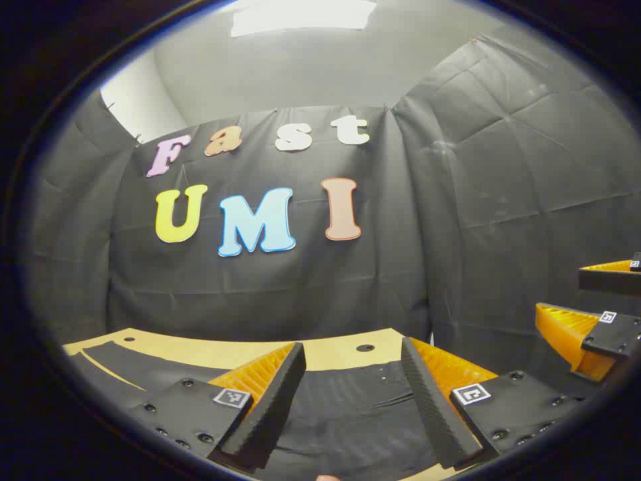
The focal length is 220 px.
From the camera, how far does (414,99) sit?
0.865 meters

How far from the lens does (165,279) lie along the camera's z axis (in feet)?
3.342

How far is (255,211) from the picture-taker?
3.612ft

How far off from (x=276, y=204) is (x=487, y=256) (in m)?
1.018

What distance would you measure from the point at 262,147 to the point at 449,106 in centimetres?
112.9

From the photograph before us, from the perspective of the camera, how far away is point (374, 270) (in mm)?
995

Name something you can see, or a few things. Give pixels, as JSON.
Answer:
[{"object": "tan tabletop", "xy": [332, 354]}, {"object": "dark jeans", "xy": [345, 407]}]

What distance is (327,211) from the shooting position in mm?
1065

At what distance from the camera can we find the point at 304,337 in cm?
95.6

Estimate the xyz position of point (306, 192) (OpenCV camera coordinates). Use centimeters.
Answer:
(-8.0, -28.9, 109.1)

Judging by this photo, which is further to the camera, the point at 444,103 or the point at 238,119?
the point at 238,119

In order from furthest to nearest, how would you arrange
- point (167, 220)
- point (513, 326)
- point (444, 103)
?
point (167, 220)
point (444, 103)
point (513, 326)

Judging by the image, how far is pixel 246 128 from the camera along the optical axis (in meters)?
1.215

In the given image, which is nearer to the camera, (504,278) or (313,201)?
(504,278)

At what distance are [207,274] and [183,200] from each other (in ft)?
1.867

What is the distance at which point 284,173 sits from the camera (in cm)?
112.0

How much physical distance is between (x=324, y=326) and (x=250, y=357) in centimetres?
43.4

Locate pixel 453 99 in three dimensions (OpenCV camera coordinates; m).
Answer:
(0.713, -0.930, 0.762)
